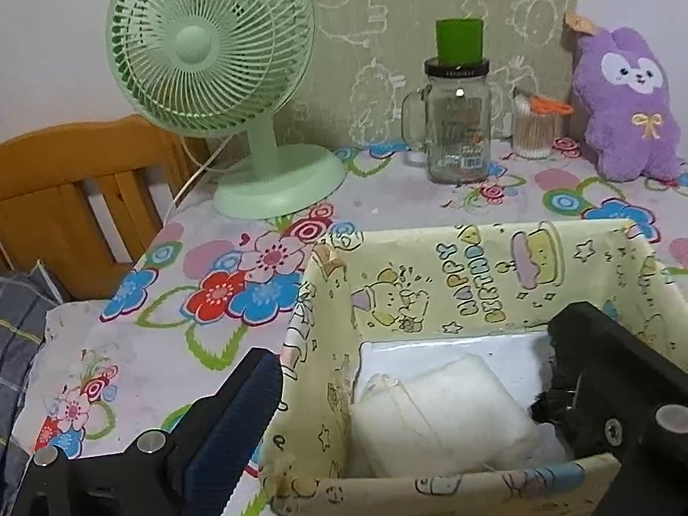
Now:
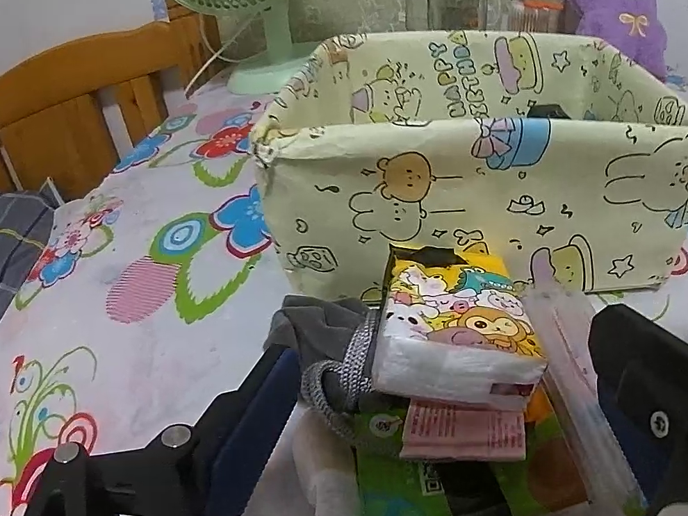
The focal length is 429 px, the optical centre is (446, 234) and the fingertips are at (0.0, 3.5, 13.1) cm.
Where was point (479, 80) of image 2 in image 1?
[493, 278]
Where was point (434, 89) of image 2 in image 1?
[443, 291]
